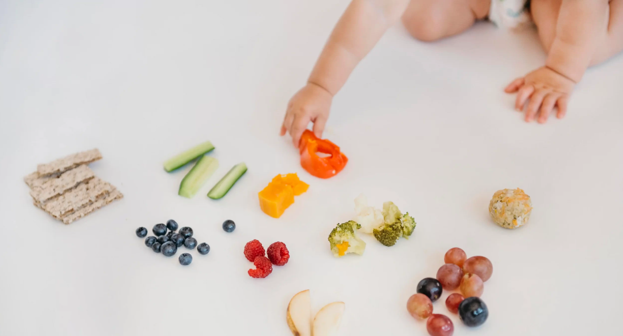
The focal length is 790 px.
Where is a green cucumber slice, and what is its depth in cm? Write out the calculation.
Pixel: (187, 156)
Edge pixels: (164, 168), (212, 144)
Size in the image = sqrt((212 - 164)^2 + (168 - 144)^2) = 54 px
Real size ≈ 5.6 cm
Distance = focal length * real size / size in the image = 790 * 5.6 / 54 = 81.9 cm
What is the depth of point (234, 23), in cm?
104.9
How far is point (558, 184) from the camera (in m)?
0.787
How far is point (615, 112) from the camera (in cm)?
86.7
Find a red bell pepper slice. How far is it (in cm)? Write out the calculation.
Pixel: (318, 161)
Edge pixels: (301, 140), (339, 171)
Size in the image = sqrt((339 - 301)^2 + (171 - 140)^2) = 49 px
Real size ≈ 5.1 cm
Distance = focal length * real size / size in the image = 790 * 5.1 / 49 = 82.2 cm
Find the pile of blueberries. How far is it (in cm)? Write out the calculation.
Pixel: (172, 241)
Edge pixels: (136, 230), (209, 250)
Size in the image = sqrt((209 - 136)^2 + (250 - 230)^2) = 76 px
Real size ≈ 7.1 cm
Distance = focal length * real size / size in the image = 790 * 7.1 / 76 = 73.8 cm
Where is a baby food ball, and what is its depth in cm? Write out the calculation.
Pixel: (510, 208)
Edge pixels: (489, 209), (531, 206)
Size in the image = sqrt((531 - 489)^2 + (209 - 206)^2) = 42 px
Real size ≈ 3.9 cm
Distance = focal length * real size / size in the image = 790 * 3.9 / 42 = 73.4 cm
